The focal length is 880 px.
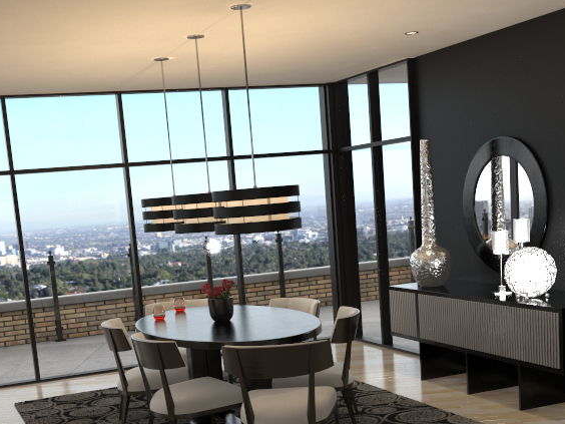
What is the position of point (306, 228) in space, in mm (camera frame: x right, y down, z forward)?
(252, 177, 9628)

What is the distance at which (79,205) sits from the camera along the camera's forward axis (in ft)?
28.6

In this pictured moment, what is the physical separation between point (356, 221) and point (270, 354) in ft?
15.5

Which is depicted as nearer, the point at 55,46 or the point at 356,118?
the point at 55,46

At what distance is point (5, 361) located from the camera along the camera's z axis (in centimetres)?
842

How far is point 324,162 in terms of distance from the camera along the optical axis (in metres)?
9.72

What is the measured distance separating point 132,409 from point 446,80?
3.83 metres

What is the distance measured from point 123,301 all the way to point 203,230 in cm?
309

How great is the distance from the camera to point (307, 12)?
5846mm

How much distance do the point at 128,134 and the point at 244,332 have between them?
3.79m

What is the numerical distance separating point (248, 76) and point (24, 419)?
3.81m

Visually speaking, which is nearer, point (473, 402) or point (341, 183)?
point (473, 402)

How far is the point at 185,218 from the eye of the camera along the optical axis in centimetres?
612

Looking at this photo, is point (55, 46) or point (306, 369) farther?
point (55, 46)

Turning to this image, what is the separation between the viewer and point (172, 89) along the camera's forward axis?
356 inches

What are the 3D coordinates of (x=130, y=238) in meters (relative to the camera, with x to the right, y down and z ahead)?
(-1.52, 0.26, 8.91)

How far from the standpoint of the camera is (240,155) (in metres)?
9.30

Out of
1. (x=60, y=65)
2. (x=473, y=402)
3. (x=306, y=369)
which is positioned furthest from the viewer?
(x=60, y=65)

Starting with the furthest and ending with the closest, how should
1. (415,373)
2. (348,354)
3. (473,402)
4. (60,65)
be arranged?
1. (415,373)
2. (60,65)
3. (473,402)
4. (348,354)

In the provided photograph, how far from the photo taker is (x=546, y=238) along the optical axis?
6.73 metres

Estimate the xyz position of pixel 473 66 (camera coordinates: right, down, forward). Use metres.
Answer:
(1.54, -1.15, 7.48)

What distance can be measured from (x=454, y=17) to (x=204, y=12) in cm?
190

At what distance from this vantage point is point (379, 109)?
350 inches
